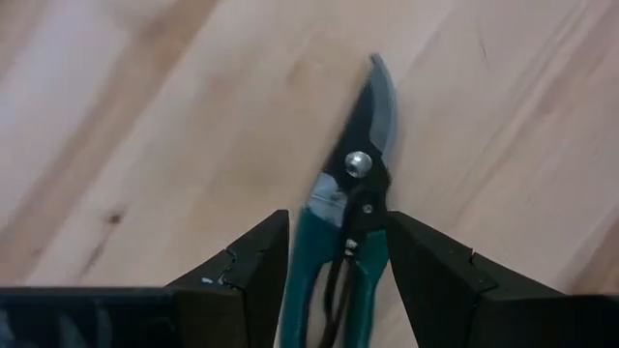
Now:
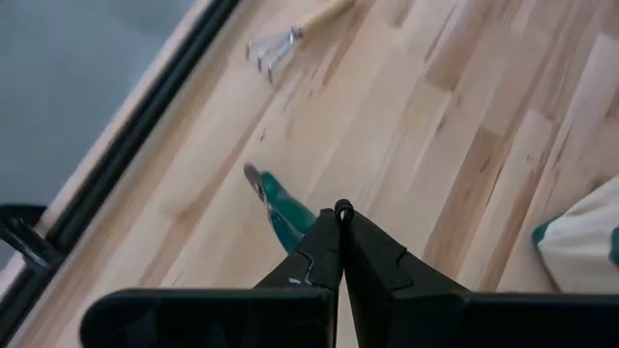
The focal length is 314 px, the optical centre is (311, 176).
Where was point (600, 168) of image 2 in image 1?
out of view
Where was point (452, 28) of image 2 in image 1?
out of view
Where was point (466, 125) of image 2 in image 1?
out of view
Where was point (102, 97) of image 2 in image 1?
out of view
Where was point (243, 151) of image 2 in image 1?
out of view
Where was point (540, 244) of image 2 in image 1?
out of view
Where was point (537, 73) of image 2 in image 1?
out of view
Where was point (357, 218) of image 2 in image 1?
on the gripper
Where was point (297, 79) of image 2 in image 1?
out of view
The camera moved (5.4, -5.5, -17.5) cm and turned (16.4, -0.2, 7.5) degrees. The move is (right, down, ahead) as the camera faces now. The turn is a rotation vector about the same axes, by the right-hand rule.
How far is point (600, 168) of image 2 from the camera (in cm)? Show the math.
Same point in image 1: out of view, so can't triangulate
Estimated depth ≈ 36.4 cm
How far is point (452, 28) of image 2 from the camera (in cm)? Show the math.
Same point in image 1: out of view, so can't triangulate
Estimated depth ≈ 38.6 cm
